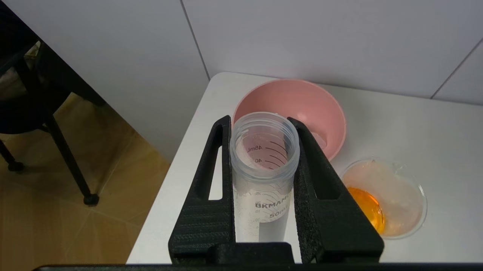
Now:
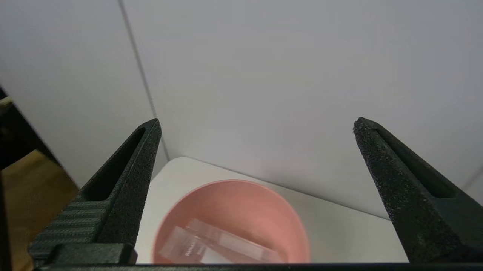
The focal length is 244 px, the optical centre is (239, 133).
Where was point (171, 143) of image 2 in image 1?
[209, 63]
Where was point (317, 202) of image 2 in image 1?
[345, 91]
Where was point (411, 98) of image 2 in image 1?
out of view
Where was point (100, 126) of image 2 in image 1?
[142, 57]
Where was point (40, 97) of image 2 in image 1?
[79, 39]
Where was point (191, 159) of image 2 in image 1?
[230, 72]
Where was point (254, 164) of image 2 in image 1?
[289, 67]
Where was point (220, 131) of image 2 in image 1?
[257, 41]
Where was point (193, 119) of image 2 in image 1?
[231, 35]
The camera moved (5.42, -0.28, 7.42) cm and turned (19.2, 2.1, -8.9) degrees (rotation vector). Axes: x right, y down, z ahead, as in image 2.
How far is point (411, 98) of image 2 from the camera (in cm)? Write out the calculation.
Match in image 1: out of view, so can't triangulate
Depth by eye ≈ 22.5 cm
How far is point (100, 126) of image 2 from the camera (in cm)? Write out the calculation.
Match in image 1: (142, 57)
Lens distortion: small
Corrected for the turn = (142, 57) rotated by (-19.2, -2.1, 8.9) degrees = (143, 126)
Disparity in x = 143 − 100 = 43 px
Pixels from centre = 143 − 239 = -96 px
Depth = (focal length × move right − pixels from centre × move ahead) ÷ disparity = (244 × 5.42 − (-96) × 7.42) ÷ 43 = (1322.48 − (-712.32)) ÷ 43 = 2034.8 ÷ 43 = 47.3 cm
